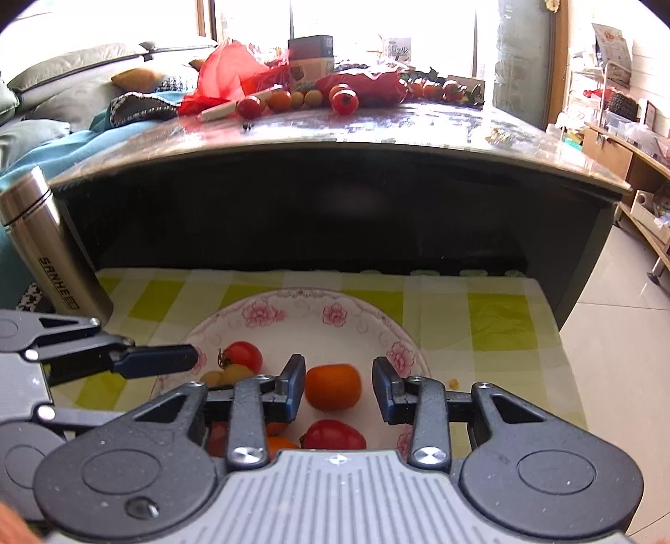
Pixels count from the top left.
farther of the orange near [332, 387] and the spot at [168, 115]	the spot at [168, 115]
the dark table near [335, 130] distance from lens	22.2 centimeters
